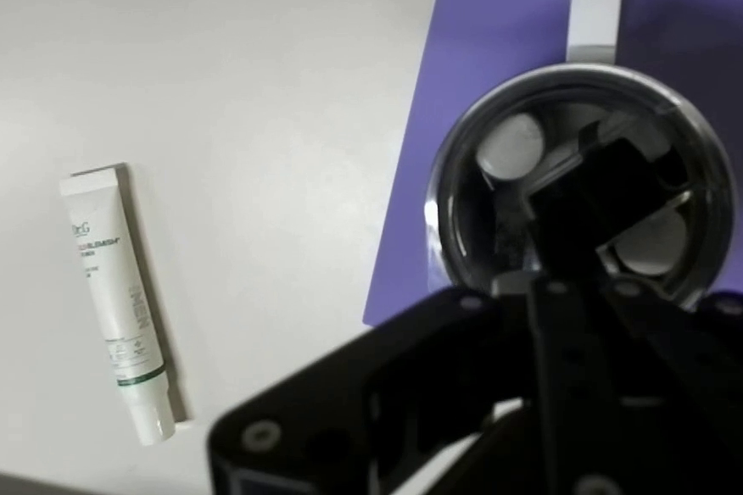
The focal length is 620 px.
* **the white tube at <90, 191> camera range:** 12.2 inches
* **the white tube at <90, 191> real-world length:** 5.6 inches
